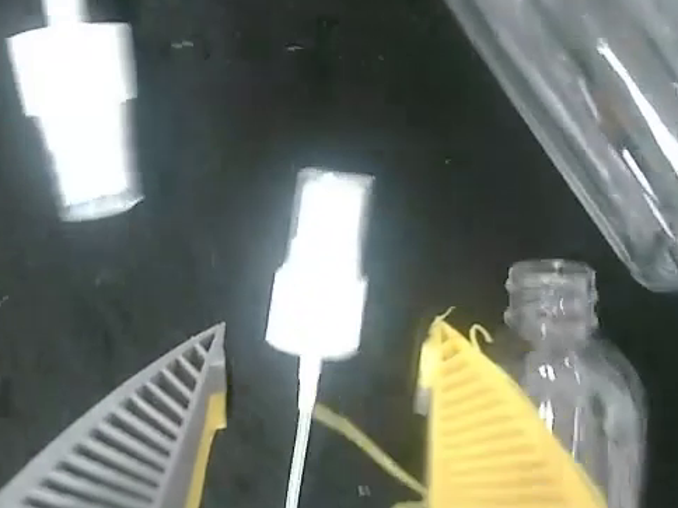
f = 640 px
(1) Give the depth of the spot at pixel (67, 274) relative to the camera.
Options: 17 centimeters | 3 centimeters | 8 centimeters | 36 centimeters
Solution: 17 centimeters
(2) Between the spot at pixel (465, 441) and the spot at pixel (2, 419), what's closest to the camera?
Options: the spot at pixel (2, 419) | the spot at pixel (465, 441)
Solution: the spot at pixel (465, 441)
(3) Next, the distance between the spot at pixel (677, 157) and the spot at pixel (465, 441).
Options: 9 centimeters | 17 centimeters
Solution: 9 centimeters
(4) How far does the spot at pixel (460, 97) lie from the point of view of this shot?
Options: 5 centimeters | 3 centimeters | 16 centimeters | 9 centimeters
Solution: 16 centimeters
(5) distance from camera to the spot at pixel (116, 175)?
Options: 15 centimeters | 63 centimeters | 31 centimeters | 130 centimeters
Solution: 15 centimeters
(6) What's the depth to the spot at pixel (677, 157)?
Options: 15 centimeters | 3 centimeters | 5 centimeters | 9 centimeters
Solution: 15 centimeters
